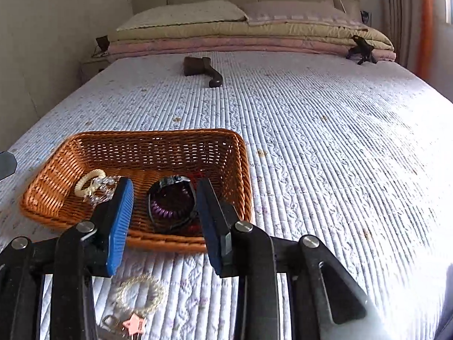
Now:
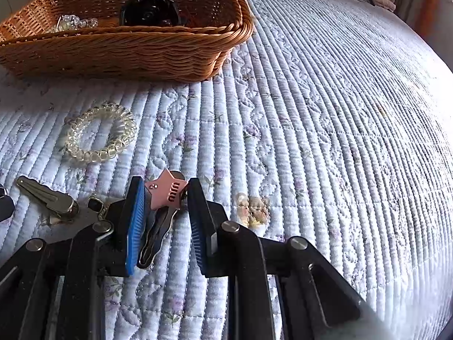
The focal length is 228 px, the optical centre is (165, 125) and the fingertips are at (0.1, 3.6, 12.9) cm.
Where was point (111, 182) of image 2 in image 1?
[150, 327]
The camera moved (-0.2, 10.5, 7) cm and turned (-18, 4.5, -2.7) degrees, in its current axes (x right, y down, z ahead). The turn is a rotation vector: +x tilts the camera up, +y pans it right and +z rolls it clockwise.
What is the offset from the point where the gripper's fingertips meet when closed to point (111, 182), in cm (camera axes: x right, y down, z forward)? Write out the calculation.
Match in image 1: (150, 327)
Lens distortion: too large to triangulate
Depth by eye ≈ 14.2 cm
Right of the camera ≈ -3.6 cm
Down from the camera ≈ 3.7 cm
From the fingertips = (right, down, depth) - fingertips = (-3.6, 3.7, 14.2) - (0.1, 3.6, 12.9) = (-3.7, 0.1, 1.3) cm
Is that point where the fingertips would close? maybe
